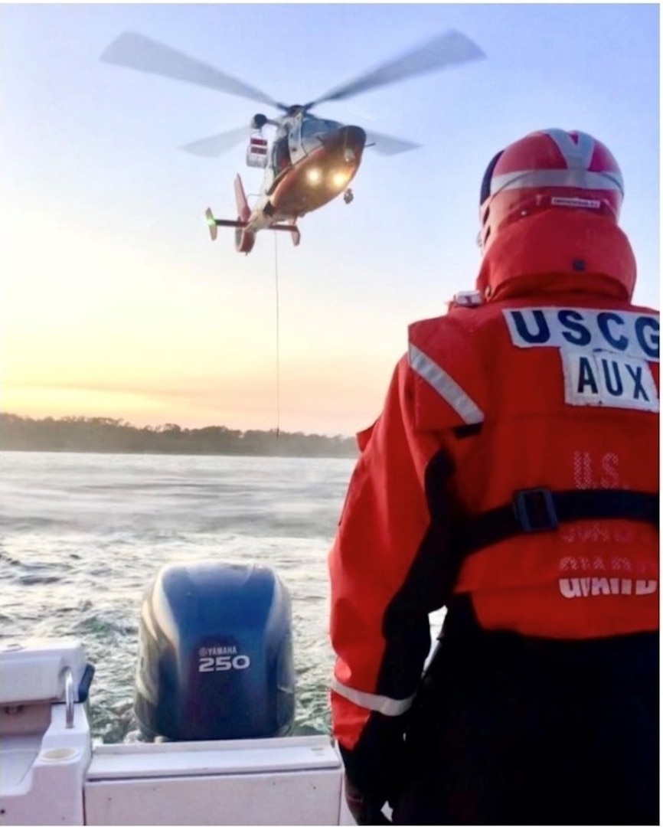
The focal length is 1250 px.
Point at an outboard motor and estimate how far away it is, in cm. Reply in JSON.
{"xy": [215, 654], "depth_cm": 423.8}
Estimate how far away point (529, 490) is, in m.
2.69
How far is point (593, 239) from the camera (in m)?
2.87
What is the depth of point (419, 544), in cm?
270.6
